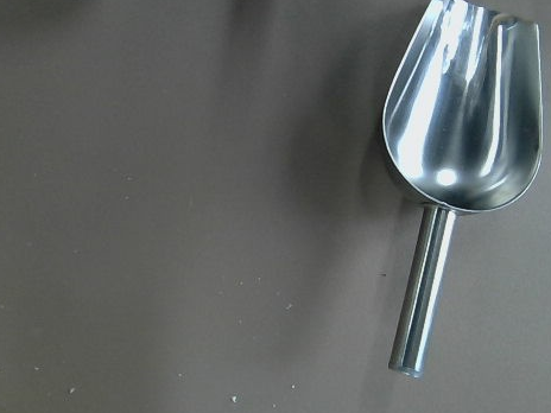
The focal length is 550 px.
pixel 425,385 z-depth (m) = 0.351
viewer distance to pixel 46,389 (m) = 0.328
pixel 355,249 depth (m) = 0.349
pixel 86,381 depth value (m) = 0.331
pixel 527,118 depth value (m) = 0.329
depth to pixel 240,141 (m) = 0.343
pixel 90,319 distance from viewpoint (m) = 0.332
